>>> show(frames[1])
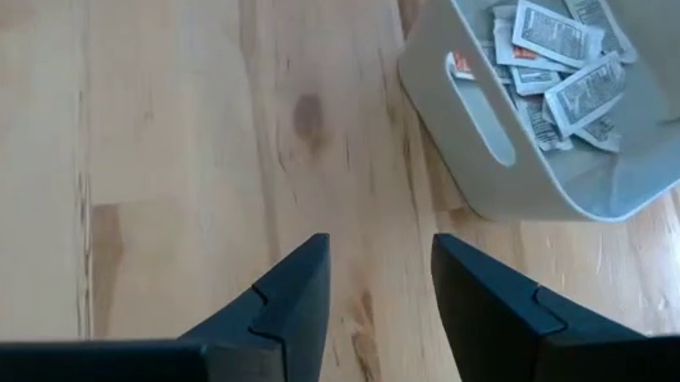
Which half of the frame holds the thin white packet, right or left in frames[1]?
right
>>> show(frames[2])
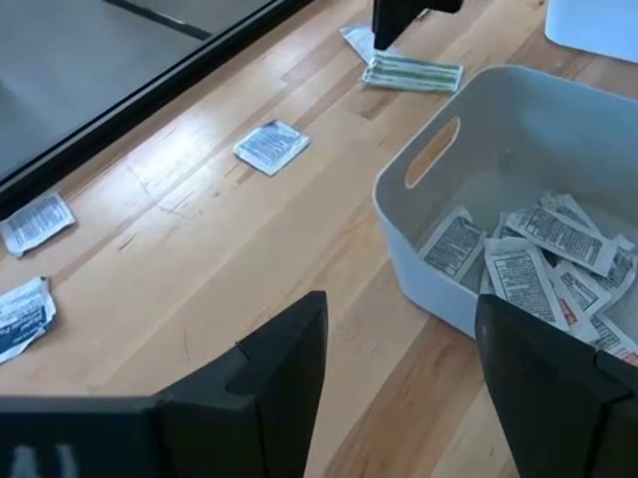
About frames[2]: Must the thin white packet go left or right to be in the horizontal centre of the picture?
left
